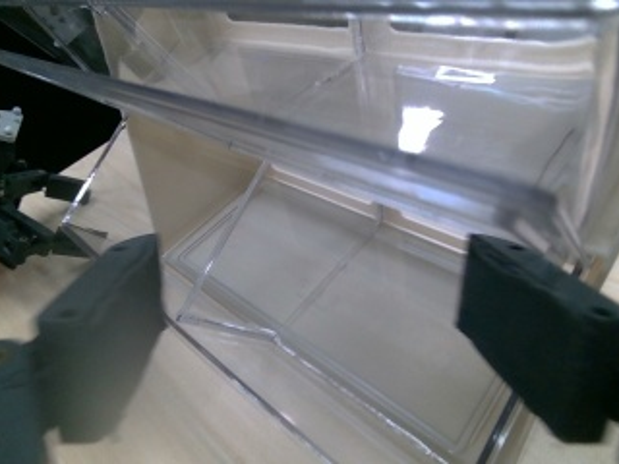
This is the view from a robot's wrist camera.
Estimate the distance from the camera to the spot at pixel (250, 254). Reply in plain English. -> The spot at pixel (250, 254) appears at a camera distance of 32.0 centimeters.
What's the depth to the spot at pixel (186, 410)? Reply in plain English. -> The camera is separated from the spot at pixel (186, 410) by 24.1 centimeters.
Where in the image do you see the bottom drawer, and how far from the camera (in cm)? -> (331, 290), 28.2 centimeters
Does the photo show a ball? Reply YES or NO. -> NO
